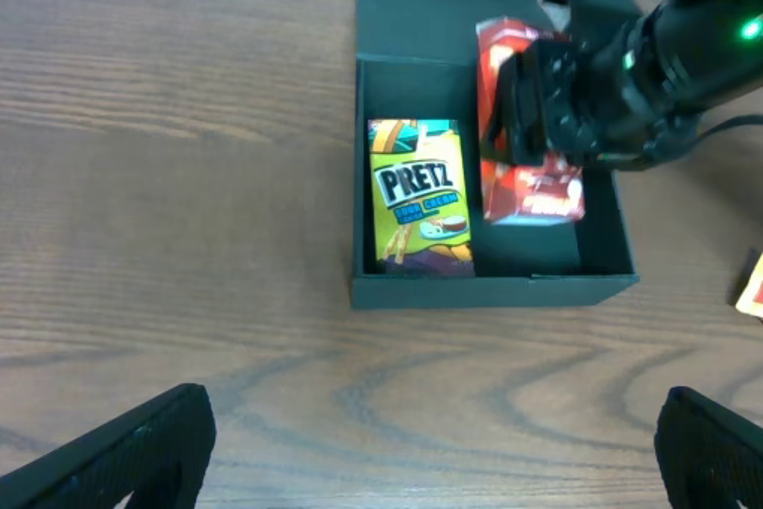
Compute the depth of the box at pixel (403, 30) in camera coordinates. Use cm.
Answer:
42.4
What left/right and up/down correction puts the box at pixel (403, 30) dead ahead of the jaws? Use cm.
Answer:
left 2.5, then up 5.1
